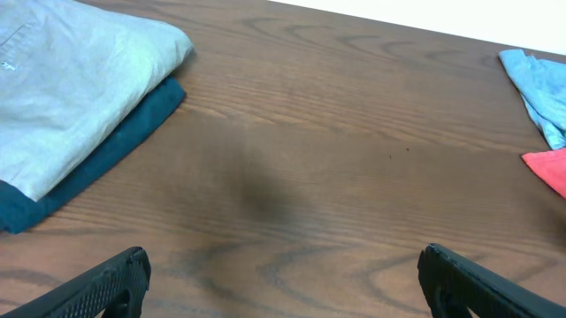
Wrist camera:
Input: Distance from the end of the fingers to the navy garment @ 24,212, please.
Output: 322 mm
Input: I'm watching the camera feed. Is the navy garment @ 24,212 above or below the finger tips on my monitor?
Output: above
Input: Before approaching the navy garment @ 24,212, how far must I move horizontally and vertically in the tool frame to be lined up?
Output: left 261 mm, then down 101 mm
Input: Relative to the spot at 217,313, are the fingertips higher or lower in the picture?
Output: higher
